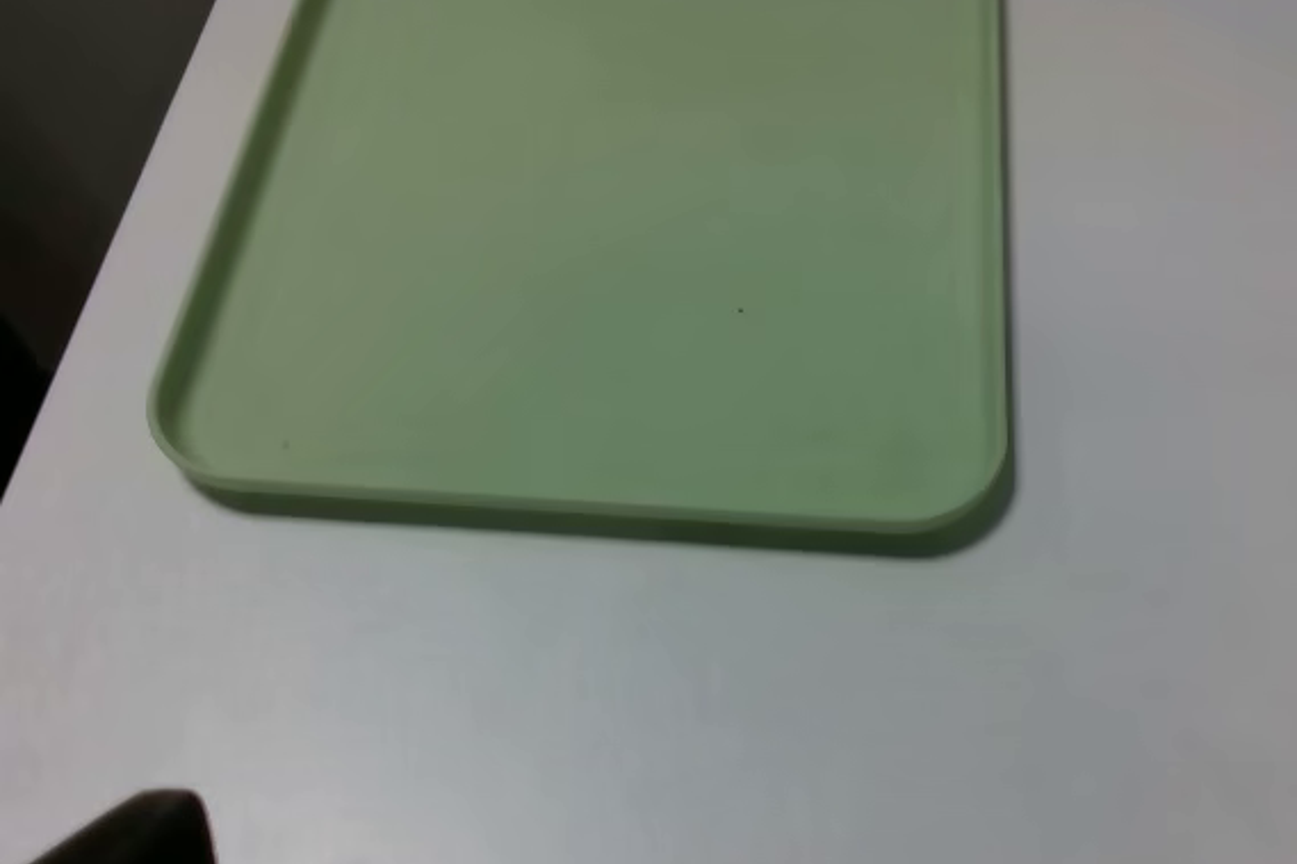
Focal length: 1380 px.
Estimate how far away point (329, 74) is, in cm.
53.3
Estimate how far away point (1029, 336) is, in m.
0.46
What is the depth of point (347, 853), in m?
0.37
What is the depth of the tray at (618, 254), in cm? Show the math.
Actual span ~ 27.3 cm
Edge pixels: (201, 266), (1006, 266)
Apparent span = 1006 - 201 = 805 px
Depth = focal length * actual span / apparent span = 1380 * 27.3 / 805 = 46.8 cm
